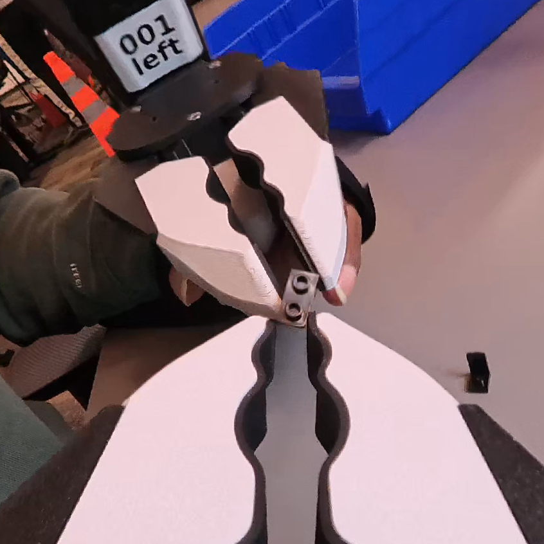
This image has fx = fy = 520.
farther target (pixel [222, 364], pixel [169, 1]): pixel [169, 1]
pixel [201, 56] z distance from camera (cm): 25.3
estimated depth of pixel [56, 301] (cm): 37.1
